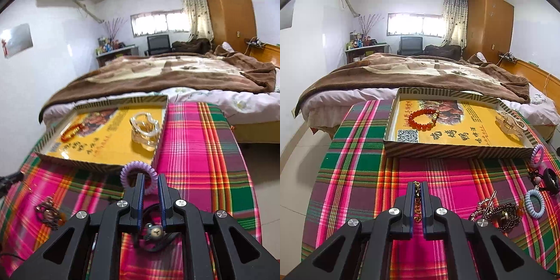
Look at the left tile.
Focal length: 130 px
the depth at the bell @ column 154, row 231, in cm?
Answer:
12.4 cm.
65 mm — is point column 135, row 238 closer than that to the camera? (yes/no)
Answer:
No.
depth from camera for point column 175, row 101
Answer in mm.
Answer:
496 mm.
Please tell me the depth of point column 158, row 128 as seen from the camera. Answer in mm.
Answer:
220 mm.
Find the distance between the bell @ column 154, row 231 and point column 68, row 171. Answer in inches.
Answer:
8.0 in.
